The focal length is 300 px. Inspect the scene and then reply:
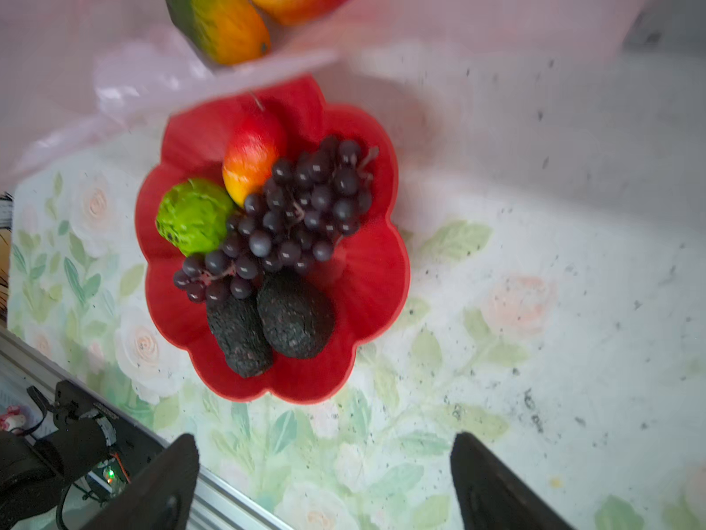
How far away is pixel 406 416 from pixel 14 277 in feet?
1.944

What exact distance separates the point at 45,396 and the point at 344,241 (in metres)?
0.526

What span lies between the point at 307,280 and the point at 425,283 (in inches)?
4.05

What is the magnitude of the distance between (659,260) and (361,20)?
0.268m

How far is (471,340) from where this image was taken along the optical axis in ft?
0.796

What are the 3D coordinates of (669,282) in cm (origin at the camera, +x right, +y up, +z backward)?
(20.1, -1.1, -21.2)

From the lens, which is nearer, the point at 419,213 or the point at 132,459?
the point at 419,213

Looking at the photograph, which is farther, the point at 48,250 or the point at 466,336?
the point at 48,250

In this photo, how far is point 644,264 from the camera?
215 millimetres

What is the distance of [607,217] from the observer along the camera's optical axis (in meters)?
0.219

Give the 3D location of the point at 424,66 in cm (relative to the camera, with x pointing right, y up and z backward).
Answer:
(5.3, 14.2, -24.3)

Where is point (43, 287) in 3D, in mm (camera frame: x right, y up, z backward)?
(-449, -30, -386)

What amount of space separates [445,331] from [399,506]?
0.158 m

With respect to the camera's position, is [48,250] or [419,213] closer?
[419,213]

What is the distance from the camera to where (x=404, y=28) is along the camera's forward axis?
0.807 feet

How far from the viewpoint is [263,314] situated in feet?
0.752

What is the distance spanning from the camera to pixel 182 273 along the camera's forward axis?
23.7cm

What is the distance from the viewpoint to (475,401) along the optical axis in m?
0.244

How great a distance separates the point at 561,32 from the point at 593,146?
74 millimetres

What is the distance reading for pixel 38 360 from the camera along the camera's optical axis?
40.0 centimetres

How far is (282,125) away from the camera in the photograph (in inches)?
9.43
